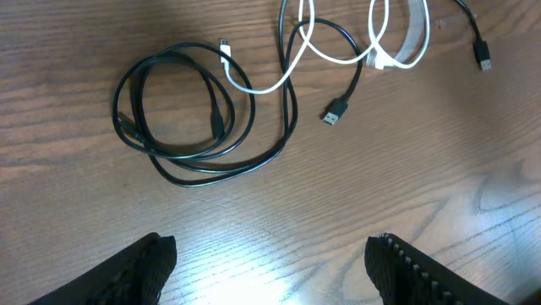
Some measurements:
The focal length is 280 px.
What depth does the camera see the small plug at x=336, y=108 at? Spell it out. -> three hundred seven millimetres
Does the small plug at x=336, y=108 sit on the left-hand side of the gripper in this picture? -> nope
